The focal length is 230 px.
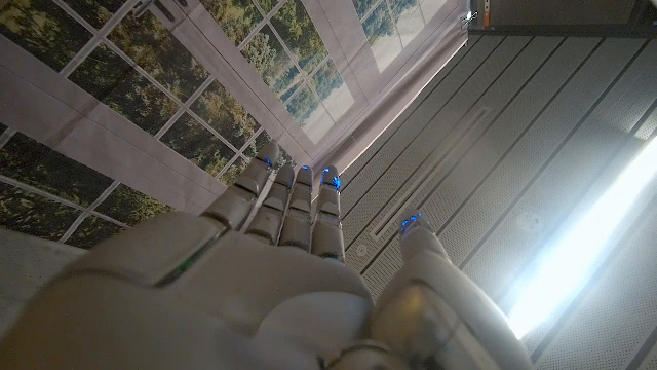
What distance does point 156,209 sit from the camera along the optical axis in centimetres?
73.5

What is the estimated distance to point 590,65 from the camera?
1449 millimetres

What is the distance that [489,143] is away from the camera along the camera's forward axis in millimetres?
1490

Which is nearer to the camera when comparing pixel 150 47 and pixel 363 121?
pixel 150 47

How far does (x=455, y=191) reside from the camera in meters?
1.435

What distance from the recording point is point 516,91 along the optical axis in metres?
1.582

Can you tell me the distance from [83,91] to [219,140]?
0.989ft

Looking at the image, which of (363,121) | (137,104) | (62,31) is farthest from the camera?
(363,121)

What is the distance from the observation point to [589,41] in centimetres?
152.3

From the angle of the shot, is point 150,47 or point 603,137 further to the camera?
point 603,137

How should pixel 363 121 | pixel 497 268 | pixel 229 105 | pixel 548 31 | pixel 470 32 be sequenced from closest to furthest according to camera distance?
pixel 229 105
pixel 363 121
pixel 497 268
pixel 548 31
pixel 470 32

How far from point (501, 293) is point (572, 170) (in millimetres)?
731

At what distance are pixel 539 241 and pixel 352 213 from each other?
1.043 metres

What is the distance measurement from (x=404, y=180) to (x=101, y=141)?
1525 millimetres

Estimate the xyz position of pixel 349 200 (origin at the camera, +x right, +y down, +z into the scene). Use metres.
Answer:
(0.131, 0.055, 1.769)

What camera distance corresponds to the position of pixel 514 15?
1.808m

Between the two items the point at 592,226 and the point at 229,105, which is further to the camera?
the point at 592,226

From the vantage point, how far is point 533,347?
96.4 cm

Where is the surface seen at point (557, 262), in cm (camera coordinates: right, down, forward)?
(103.0, 29.3, 105.1)

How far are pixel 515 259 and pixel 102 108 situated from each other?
5.392 ft

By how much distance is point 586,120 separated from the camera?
1.303 m

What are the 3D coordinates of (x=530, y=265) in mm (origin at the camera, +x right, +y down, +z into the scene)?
(938, 318, 1092)

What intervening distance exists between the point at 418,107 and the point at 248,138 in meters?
1.586
